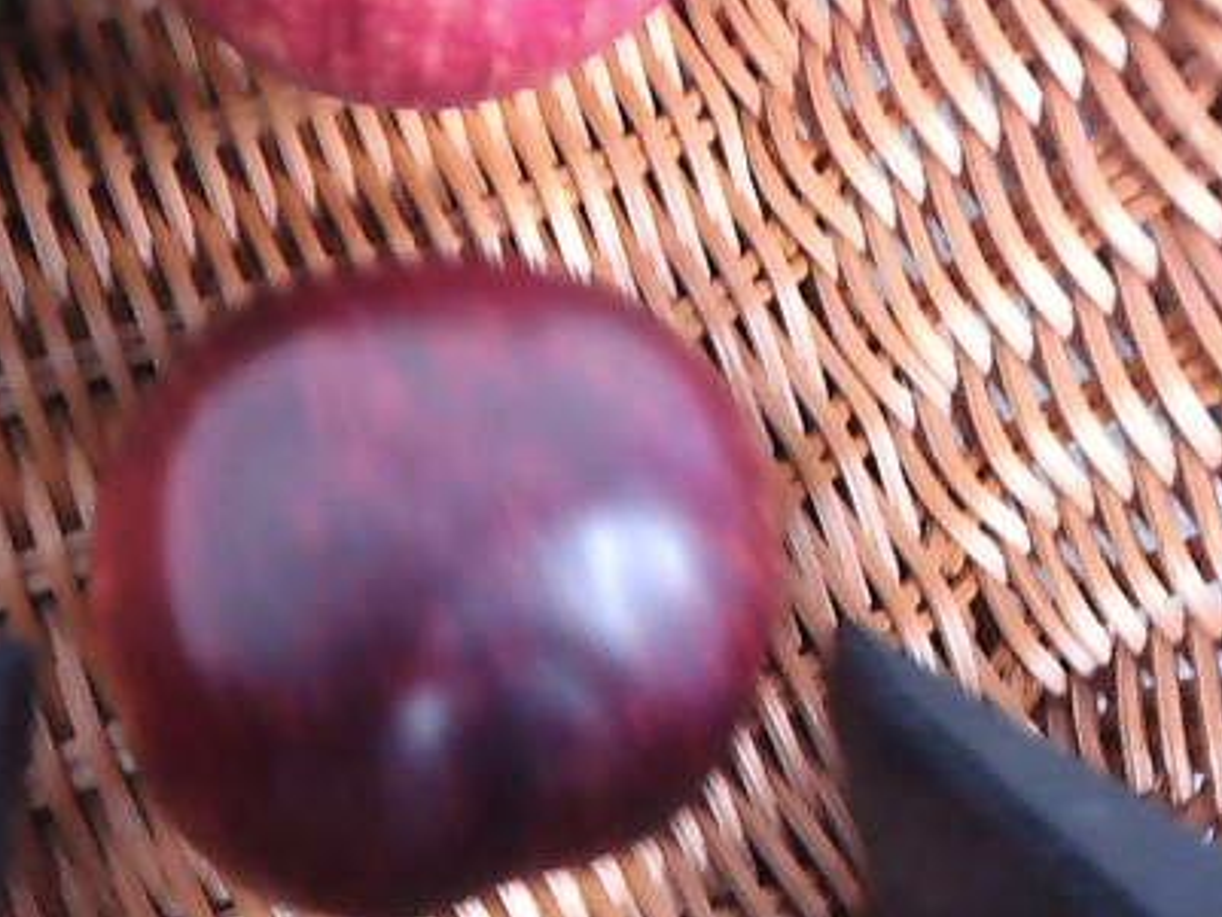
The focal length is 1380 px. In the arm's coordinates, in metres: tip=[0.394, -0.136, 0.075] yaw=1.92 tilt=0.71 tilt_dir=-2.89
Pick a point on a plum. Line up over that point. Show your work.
Plum: pixel (431, 580)
Going straight down, the gripper lands at: (448, 668)
Gap right in the picture ≈ -0.004 m
Gap up in the picture ≈ 0.005 m
Picture right, in the arm's axes = (cos(yaw), sin(yaw)) = (cos(1.92), sin(1.92)) = (-0.342, 0.940)
Picture up, in the arm's axes = (-sin(yaw), cos(yaw)) = (-0.940, -0.342)
Move = gap right * picture right + gap up * picture up = -0.004 * (-0.342, 0.940) + 0.005 * (-0.940, -0.342) = (-0.003, -0.005) m
New position = tip + move = (0.394, -0.136) + (-0.003, -0.005) = (0.391, -0.141) m
Distance to move = sqrt((-0.003)^2 + (-0.005)^2) = 0.006 m
Lined up before moving (within 0.02 m)? 0.006 < 0.02, so yes
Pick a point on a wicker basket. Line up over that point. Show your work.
Wicker basket: pixel (1025, 214)
Going straight down, the gripper lands at: (448, 668)
Gap right in the picture ≈ 0.066 m
Gap up in the picture ≈ 0.052 m
Picture right, in the arm's axes = (cos(yaw), sin(yaw)) = (cos(1.92), sin(1.92)) = (-0.342, 0.940)
Picture up, in the arm's axes = (-sin(yaw), cos(yaw)) = (-0.940, -0.342)
Move = gap right * picture right + gap up * picture up = 0.066 * (-0.342, 0.940) + 0.052 * (-0.940, -0.342) = (-0.071, 0.044) m
New position = tip + move = (0.394, -0.136) + (-0.071, 0.044) = (0.323, -0.092) m
Distance to move = sqrt((-0.071)^2 + 0.044^2) = 0.084 m
Lined up before moving (within 0.02 m)? 0.084 >= 0.02, so no
